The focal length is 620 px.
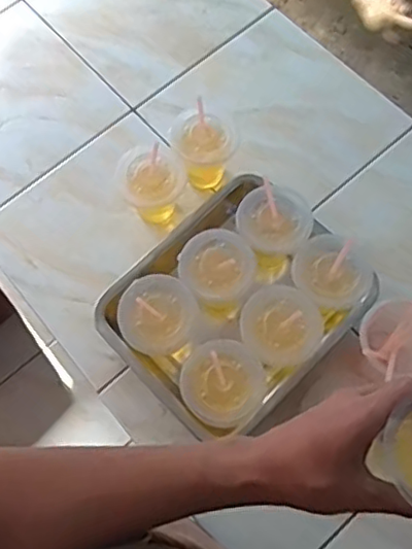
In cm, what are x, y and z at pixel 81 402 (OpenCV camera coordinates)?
(-28.5, 29.1, 144.0)

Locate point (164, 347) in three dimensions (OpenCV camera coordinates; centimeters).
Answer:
(-4.8, 8.2, 71.6)

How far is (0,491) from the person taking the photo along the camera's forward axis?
1.339 feet

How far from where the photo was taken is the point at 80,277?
84.3cm

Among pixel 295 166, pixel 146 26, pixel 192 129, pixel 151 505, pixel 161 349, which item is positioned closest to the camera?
pixel 151 505

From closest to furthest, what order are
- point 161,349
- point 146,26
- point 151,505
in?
point 151,505 → point 161,349 → point 146,26

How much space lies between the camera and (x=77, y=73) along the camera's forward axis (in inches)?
37.51

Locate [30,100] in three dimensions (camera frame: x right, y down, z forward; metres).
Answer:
(-0.274, -0.272, 0.938)

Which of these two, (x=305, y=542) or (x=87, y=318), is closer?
(x=305, y=542)

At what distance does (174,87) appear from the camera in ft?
3.115

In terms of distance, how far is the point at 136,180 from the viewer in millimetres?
786

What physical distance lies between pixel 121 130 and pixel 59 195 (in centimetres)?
14.0

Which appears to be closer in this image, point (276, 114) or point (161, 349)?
point (161, 349)

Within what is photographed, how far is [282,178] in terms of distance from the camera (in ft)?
2.913

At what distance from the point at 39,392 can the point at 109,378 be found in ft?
2.408

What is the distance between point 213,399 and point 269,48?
22.38 inches

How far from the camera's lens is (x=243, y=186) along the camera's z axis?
2.720 ft

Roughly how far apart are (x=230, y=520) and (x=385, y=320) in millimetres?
302

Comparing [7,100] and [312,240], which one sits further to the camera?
[7,100]

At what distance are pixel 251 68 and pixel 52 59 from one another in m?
0.319

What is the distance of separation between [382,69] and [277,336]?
5.345ft

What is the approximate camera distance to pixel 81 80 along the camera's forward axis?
3.108ft

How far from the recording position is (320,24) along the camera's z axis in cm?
212.1
